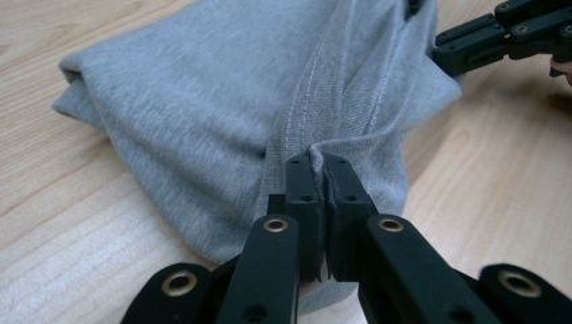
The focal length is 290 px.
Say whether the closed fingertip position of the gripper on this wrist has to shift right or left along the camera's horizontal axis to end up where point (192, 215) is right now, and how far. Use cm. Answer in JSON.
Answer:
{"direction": "left", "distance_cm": 4.7}

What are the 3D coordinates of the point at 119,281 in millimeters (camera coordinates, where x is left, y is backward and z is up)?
(68, -118, -48)

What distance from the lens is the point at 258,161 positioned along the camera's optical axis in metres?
0.128

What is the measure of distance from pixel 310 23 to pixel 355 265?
0.183m

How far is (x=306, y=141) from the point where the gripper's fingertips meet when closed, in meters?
0.020

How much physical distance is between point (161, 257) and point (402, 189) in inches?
4.36

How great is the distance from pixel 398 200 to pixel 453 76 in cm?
12.6

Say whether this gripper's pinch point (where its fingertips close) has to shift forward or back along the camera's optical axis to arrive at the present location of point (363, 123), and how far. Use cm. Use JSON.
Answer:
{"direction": "forward", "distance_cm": 2.0}

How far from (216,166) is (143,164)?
0.121 feet

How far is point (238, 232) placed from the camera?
0.115 m

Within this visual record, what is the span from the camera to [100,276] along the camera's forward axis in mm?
117

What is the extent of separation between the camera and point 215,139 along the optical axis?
137mm

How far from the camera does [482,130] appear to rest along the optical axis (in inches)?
8.12

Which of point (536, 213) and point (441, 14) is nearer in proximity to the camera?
point (536, 213)

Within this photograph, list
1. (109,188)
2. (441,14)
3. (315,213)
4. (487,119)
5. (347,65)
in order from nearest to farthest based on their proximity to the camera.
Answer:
1. (315,213)
2. (109,188)
3. (347,65)
4. (487,119)
5. (441,14)

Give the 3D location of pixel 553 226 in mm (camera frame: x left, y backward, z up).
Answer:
(-160, -174, -38)

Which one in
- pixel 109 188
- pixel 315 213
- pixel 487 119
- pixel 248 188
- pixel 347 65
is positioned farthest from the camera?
pixel 487 119

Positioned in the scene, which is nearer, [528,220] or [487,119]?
[528,220]

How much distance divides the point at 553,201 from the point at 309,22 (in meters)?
0.200

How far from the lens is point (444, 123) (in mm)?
203

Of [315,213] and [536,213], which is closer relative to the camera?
[315,213]

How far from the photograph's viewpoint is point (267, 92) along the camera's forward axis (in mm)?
169

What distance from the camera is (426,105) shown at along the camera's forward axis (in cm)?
16.2

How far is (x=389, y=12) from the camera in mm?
187

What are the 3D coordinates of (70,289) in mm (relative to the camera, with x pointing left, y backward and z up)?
(84, -113, -50)

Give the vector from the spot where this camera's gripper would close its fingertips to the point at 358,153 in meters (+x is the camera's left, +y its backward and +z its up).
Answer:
(-0.021, -0.013, 0.011)

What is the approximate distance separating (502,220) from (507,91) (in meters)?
0.128
